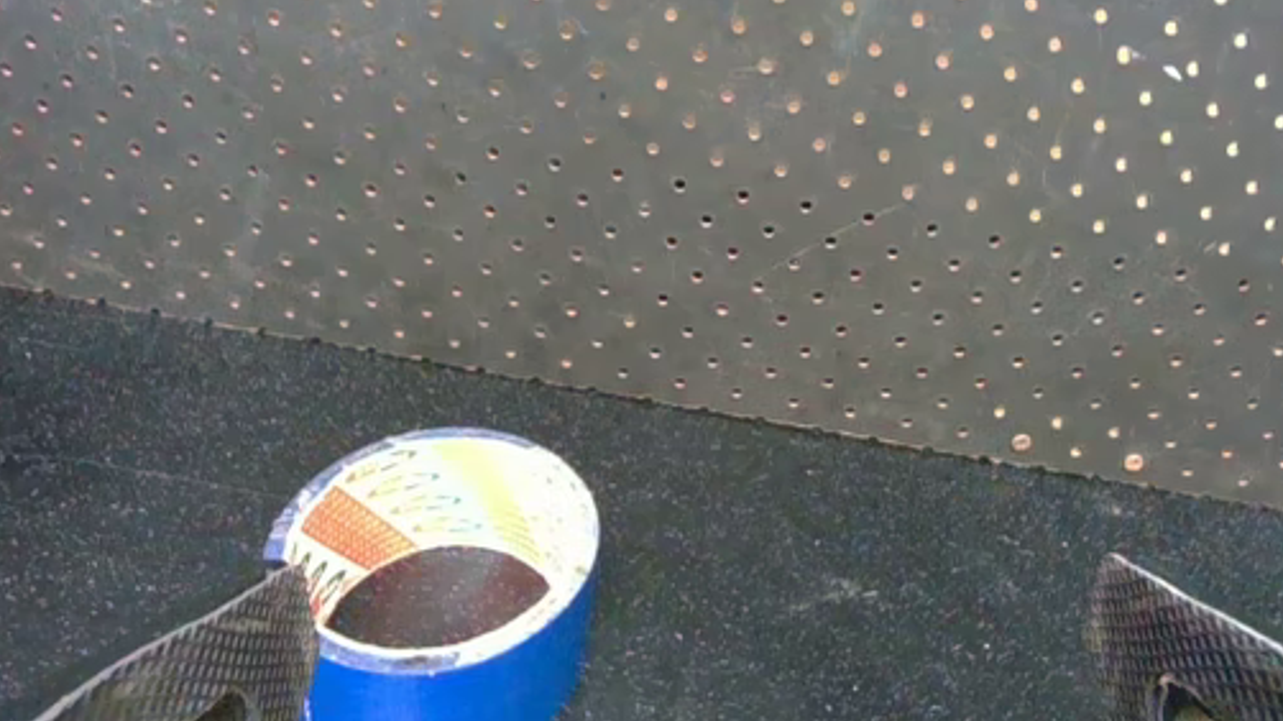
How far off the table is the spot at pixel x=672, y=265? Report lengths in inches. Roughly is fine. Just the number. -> 3
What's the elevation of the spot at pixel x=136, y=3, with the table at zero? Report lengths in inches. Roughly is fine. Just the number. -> 6
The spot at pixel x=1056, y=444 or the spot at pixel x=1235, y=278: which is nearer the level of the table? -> spot at pixel x=1056, y=444
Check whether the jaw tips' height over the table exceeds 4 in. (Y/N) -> Y
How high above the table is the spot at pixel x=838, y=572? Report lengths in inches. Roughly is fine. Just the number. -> 0
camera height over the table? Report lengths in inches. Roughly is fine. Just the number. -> 9
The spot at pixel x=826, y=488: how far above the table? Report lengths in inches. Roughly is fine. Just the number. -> 0
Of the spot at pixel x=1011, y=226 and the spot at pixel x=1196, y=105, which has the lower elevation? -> spot at pixel x=1011, y=226
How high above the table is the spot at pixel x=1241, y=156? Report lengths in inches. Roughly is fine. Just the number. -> 6
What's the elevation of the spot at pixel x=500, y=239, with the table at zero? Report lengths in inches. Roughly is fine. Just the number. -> 3
